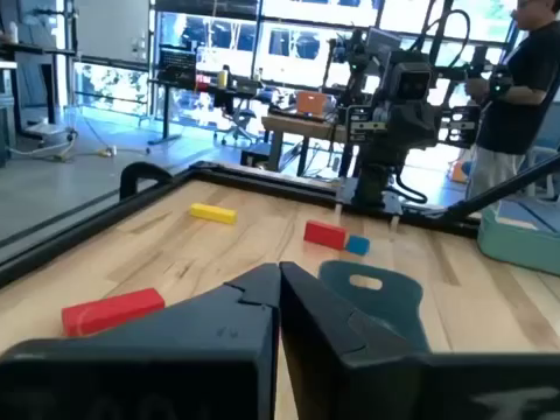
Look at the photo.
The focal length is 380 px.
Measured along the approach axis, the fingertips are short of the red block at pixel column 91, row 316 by 0.193 m.
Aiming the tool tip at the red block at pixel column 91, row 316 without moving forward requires 0.147 m left and 0.149 m down.
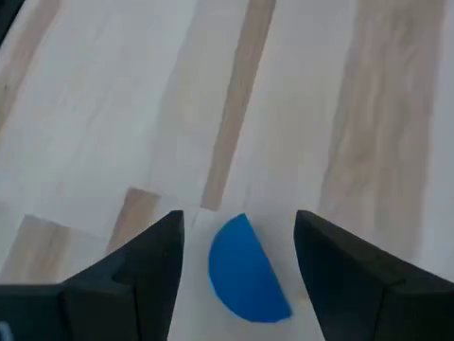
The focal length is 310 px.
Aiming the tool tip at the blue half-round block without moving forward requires 0.002 m left and 0.018 m down.
